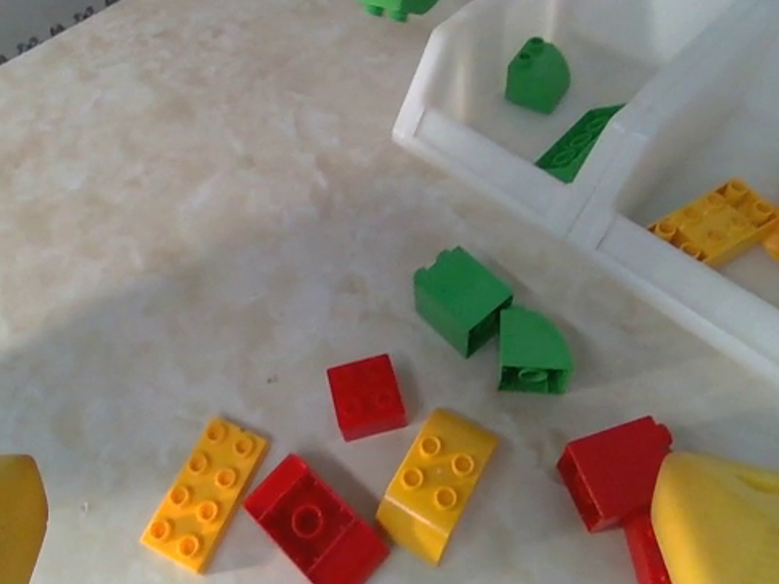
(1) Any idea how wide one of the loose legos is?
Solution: 31 mm.
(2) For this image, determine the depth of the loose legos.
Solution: 298 mm.
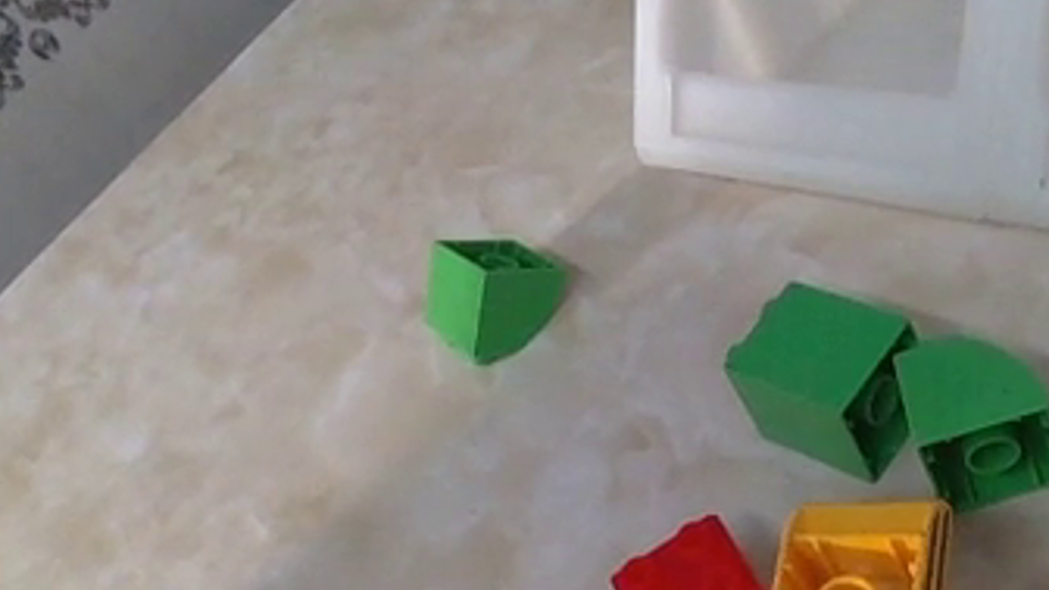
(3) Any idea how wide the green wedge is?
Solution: 44 mm.
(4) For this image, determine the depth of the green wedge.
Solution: 381 mm.
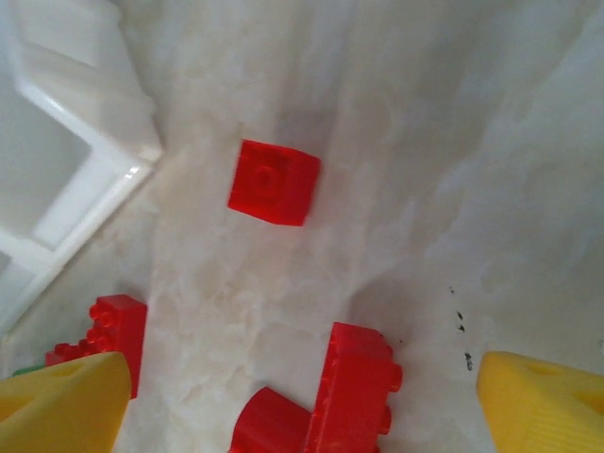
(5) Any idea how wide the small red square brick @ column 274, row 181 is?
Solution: 37 mm.
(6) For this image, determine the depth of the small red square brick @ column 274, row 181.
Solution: 157 mm.
